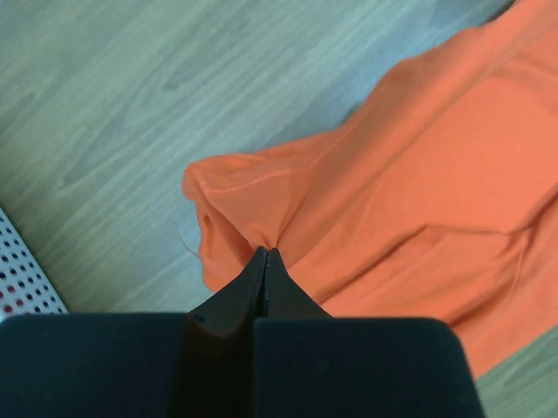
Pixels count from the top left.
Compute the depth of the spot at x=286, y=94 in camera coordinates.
About 27.6 centimetres.
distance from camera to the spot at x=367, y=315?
About 27.5 centimetres.
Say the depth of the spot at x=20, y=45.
About 27.6 centimetres.
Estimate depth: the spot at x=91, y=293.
About 29.7 centimetres.
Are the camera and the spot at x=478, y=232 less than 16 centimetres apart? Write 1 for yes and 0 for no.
0
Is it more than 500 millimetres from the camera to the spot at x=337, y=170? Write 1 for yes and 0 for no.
0
